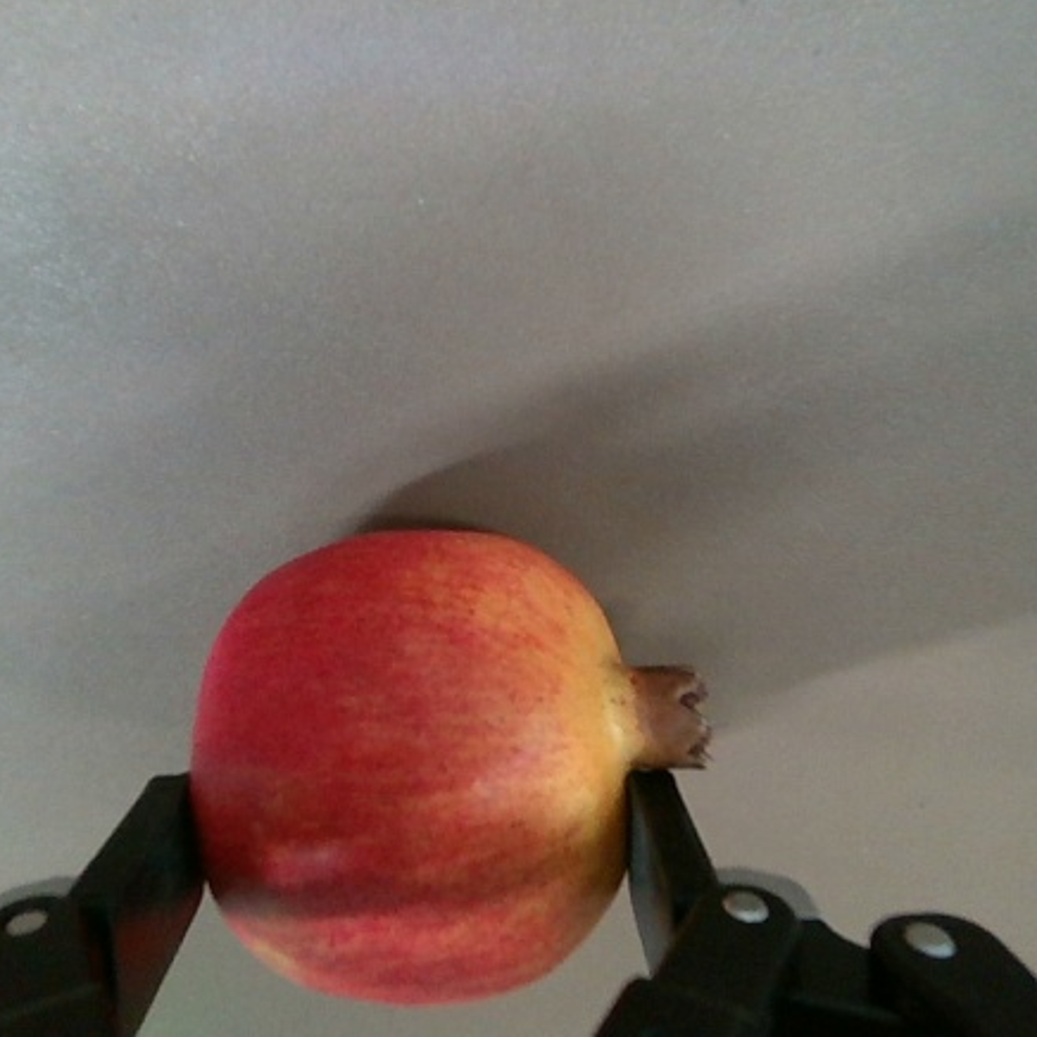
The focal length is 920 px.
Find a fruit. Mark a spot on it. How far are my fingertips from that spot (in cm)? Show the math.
Where the fingertips would meet: at (413, 805), depth ≈ 16.4 cm
Fruit: at (424, 721), depth ≈ 12.5 cm
Ahead = object depth - fingertip depth = 12.5 - 16.4 = -3.9 cm
Right of the fingertips ≈ 0.4 cm
Down from the fingertips ≈ -2.5 cm
Total distance = sqrt(ahead^2 + right^2 + down^2) = sqrt((-3.9)^2 + 0.4^2 + (-2.5)^2) = 4.6 cm
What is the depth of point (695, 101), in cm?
14.1
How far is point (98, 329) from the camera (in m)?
0.17
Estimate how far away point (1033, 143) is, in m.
0.14
